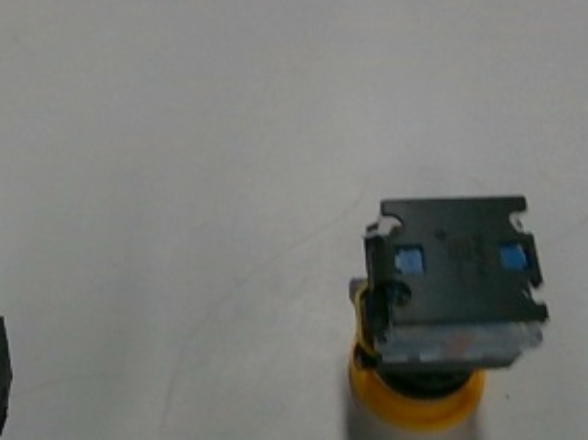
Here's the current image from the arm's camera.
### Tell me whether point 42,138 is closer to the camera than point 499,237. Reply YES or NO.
NO

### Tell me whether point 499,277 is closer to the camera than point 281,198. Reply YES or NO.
YES

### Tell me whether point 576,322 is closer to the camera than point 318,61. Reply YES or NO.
YES

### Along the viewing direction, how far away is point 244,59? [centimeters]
32.7

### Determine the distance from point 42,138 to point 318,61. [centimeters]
11.1

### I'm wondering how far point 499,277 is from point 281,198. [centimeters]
11.3

